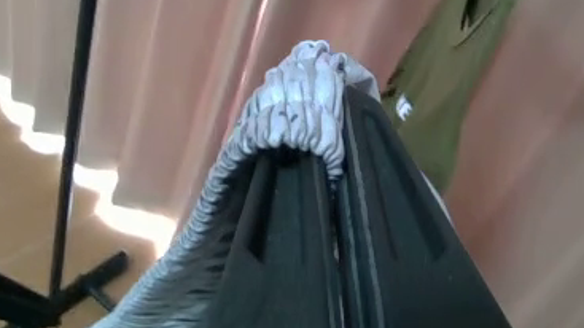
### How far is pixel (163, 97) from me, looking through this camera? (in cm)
Somewhere near 98 cm.

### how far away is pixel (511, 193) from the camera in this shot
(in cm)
It's roughly 78 cm from the lens.

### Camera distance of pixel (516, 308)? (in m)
I'd say 0.87 m.

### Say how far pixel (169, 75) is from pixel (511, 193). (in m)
That's roughly 0.62 m.

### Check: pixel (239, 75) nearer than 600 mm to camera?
Nope.

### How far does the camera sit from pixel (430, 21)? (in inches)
27 in or so.

